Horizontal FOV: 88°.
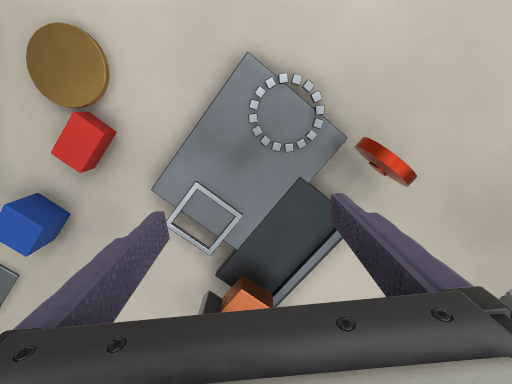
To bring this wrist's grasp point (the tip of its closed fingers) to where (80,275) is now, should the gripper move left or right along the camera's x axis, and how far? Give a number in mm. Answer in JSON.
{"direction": "left", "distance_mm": 76}

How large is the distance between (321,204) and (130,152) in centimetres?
25.2

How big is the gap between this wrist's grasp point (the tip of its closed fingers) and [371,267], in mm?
99

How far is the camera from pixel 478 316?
0.064m

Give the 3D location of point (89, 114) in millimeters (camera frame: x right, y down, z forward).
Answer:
(-199, -93, 316)

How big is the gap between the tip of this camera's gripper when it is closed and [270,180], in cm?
12.4

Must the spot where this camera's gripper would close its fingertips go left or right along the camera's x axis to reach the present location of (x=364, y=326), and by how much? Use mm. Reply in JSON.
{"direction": "right", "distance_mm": 33}

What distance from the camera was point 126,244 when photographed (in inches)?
5.94

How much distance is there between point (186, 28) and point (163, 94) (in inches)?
3.04

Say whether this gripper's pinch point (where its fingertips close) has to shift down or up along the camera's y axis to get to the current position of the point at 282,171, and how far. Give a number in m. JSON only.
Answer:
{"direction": "up", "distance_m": 0.044}

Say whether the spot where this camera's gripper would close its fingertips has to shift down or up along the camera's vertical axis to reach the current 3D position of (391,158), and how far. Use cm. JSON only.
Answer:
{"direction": "up", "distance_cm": 5.1}

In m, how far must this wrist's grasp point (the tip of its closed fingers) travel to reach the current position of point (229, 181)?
0.125

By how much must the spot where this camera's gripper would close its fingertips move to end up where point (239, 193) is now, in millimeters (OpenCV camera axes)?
(-15, -18, 122)

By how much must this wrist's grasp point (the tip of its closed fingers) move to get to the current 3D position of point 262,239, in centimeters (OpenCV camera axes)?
(1.4, 4.3, 13.9)

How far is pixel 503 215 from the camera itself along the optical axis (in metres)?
0.358

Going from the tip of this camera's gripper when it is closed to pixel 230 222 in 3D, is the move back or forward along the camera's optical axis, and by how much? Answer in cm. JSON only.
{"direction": "forward", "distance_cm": 12.9}

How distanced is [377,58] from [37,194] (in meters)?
0.459

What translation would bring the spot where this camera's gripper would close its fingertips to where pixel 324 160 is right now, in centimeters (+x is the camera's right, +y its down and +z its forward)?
(8.8, -5.7, 11.0)

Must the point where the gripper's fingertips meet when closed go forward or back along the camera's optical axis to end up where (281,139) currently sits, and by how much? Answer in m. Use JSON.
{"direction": "forward", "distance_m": 0.103}

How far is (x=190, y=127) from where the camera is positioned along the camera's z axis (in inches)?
12.91
